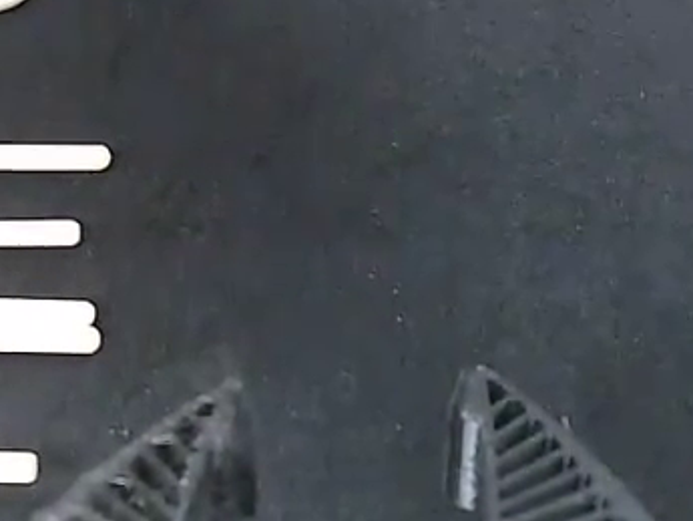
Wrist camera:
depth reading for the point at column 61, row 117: 0.215 meters
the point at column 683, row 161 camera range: 0.226 meters
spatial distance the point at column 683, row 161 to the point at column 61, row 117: 0.150 meters
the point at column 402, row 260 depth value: 0.209 meters
